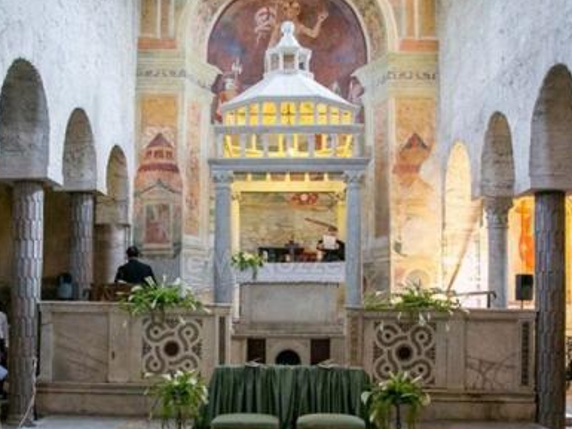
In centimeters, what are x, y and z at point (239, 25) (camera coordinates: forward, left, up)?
(2096, 123, 495)

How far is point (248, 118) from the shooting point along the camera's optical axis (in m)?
17.1

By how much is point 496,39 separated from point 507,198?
9.24 ft

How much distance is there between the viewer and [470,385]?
1074cm

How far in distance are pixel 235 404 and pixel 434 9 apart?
13373 mm

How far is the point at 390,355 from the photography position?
10.7 meters

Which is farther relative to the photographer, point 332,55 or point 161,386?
point 332,55

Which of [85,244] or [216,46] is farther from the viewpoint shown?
[216,46]

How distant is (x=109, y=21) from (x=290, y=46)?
476 cm

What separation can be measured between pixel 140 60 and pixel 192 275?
17.0 ft

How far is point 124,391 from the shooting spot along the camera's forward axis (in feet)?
35.6

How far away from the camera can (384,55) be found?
18924 millimetres

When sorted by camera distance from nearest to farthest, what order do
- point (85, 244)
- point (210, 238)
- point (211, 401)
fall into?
point (211, 401)
point (85, 244)
point (210, 238)

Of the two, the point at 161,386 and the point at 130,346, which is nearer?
the point at 161,386

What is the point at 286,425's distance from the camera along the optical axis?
795cm

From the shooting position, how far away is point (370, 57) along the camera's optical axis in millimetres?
19821

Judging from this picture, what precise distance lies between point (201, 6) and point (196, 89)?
80.6 inches

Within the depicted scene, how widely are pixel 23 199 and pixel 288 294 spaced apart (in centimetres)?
415

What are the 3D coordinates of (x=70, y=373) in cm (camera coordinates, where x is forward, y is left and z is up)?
(1104, 311, -229)

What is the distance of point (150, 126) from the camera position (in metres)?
18.2

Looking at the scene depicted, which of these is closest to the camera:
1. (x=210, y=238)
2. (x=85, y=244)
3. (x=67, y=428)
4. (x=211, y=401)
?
(x=211, y=401)

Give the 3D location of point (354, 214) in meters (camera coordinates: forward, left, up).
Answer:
(16.44, -1.42, -0.01)

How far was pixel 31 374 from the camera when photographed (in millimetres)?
10566
